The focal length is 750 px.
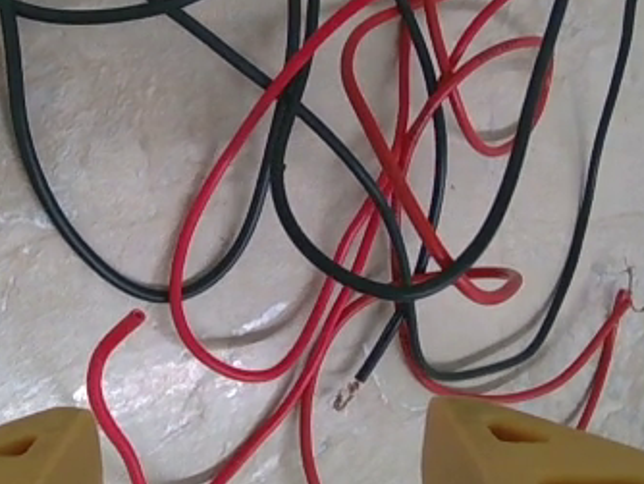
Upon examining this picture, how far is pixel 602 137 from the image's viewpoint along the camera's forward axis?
288 millimetres

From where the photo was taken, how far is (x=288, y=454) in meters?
0.221

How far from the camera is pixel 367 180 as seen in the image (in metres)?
0.205

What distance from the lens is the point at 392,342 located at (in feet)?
0.791

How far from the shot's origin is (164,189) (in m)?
0.182

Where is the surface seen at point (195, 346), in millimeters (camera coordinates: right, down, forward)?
(-32, 26, 188)

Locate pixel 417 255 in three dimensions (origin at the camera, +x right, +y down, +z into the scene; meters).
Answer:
(0.029, 0.004, 0.241)

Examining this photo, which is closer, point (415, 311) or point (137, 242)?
point (137, 242)

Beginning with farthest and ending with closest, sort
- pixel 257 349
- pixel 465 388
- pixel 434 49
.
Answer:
pixel 465 388 > pixel 434 49 > pixel 257 349

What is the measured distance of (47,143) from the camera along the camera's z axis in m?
0.162

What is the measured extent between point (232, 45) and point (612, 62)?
6.73 inches

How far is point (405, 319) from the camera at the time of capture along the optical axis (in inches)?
9.36

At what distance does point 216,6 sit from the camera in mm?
182

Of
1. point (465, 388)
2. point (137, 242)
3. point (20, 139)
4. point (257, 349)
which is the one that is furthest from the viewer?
point (465, 388)

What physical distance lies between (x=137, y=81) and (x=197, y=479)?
105mm

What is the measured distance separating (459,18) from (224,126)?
9.3 centimetres

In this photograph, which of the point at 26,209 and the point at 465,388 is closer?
the point at 26,209

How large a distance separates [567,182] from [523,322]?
0.054m

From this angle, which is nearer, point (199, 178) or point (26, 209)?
point (26, 209)

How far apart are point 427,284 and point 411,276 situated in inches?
0.57

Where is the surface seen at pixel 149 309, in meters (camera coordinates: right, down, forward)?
(-0.043, 0.017, 0.185)

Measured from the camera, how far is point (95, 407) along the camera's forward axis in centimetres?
17.7

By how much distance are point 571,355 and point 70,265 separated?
0.676 feet
